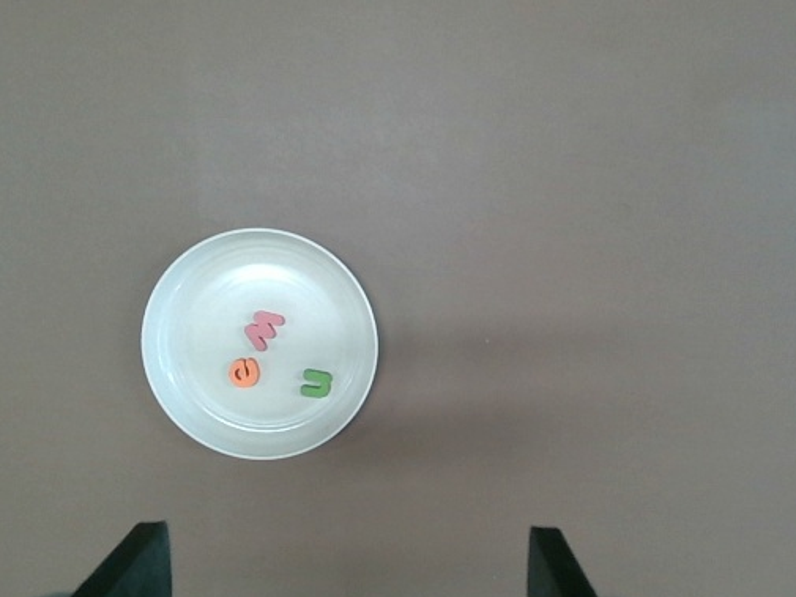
What's the depth to the beige plate @ <194, 331>?
52.9 cm

Align with the beige plate @ <194, 331>: left or right?
left

